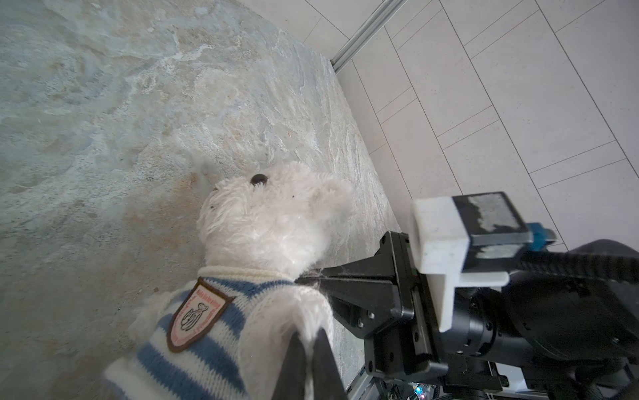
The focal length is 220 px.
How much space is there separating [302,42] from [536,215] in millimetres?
726

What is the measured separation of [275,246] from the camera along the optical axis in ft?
0.546

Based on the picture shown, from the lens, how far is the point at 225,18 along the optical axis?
0.425 m

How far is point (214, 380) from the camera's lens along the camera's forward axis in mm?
106

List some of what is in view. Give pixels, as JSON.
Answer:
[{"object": "sleeve", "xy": [266, 325]}]

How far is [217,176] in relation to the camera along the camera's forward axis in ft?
0.966

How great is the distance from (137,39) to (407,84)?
25.48 inches

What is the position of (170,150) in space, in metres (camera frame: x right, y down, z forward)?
(-0.163, -0.069, 0.264)

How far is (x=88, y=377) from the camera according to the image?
0.163 metres

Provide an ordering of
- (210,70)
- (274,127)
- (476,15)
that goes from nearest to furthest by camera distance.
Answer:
1. (210,70)
2. (274,127)
3. (476,15)

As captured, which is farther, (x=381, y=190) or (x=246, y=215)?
(x=381, y=190)

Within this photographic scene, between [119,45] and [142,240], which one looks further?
[119,45]

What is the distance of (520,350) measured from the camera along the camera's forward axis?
17.0 centimetres

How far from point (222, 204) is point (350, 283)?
0.368 ft

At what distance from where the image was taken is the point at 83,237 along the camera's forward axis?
187mm

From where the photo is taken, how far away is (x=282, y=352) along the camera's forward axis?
0.090 meters

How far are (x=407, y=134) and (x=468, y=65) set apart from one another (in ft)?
0.653

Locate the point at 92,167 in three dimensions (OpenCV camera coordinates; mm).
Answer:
(-201, -40, 207)
